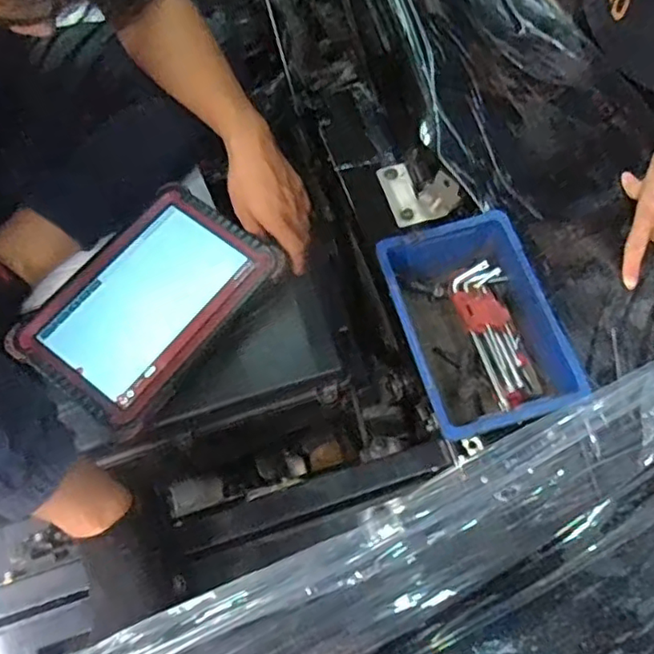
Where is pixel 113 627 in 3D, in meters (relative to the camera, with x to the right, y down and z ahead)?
(-0.193, 0.272, 0.555)

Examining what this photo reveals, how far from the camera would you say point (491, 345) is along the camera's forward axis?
638 millimetres

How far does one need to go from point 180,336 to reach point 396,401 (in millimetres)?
302

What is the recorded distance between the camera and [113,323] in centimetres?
68.1

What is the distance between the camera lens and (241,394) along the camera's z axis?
2.316 ft

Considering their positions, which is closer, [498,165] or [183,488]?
[498,165]

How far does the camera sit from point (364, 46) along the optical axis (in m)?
0.84

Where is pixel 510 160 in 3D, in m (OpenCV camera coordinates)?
(0.218, -0.198, 0.729)

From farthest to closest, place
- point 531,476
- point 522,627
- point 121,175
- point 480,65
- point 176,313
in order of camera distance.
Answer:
point 121,175 → point 480,65 → point 176,313 → point 531,476 → point 522,627

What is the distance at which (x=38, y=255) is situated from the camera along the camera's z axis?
2.362 ft

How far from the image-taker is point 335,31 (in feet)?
3.16

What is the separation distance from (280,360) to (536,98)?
46.8cm

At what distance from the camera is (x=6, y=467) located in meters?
0.49

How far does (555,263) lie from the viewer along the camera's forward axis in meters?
0.71

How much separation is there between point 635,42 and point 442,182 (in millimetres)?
381

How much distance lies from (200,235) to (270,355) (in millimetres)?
162

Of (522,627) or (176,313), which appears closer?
(522,627)

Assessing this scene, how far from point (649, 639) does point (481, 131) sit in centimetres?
54.4

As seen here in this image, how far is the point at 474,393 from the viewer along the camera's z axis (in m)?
0.67

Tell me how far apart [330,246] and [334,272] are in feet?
0.13

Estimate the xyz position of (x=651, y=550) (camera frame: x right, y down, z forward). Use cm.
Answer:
(24.8, 17.0, 46.8)

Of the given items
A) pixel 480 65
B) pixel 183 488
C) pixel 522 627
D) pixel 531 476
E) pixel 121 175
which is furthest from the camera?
pixel 183 488

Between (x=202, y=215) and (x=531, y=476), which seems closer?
(x=531, y=476)
